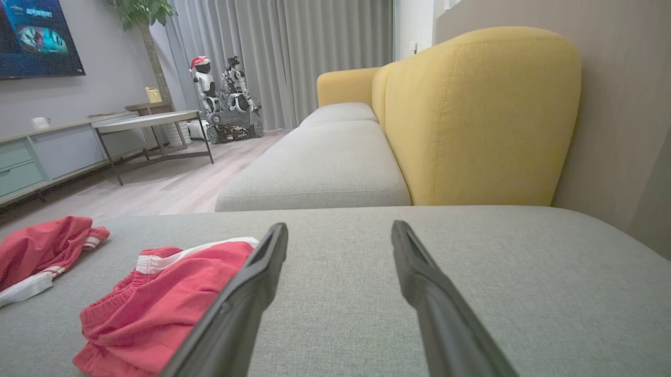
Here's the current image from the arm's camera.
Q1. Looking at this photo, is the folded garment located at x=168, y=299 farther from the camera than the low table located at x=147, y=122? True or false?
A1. False

